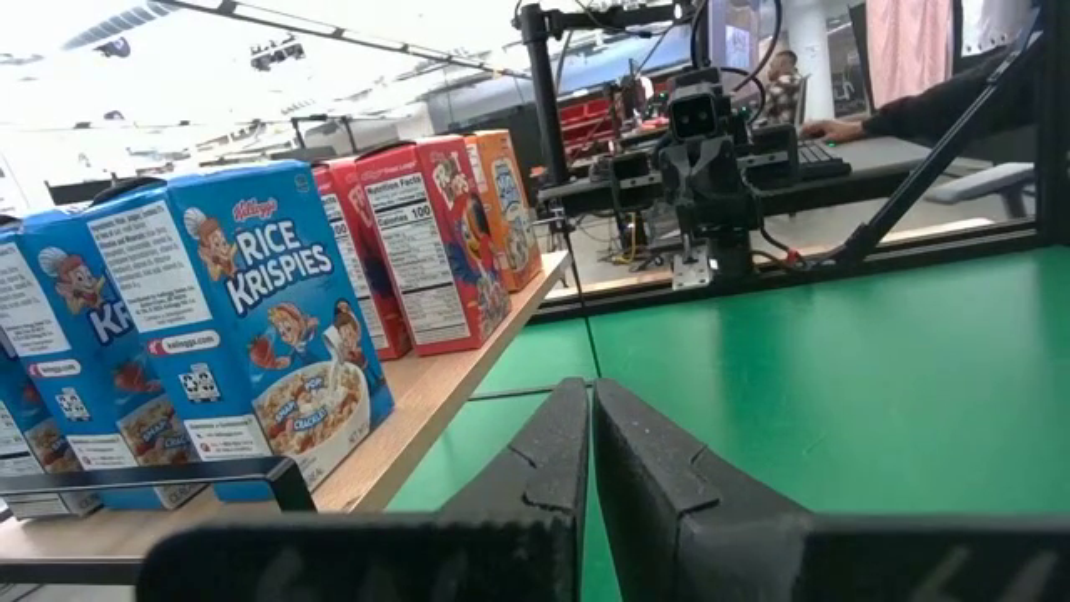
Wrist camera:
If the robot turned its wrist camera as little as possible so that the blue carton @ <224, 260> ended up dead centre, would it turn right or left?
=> left
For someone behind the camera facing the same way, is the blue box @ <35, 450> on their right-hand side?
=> no
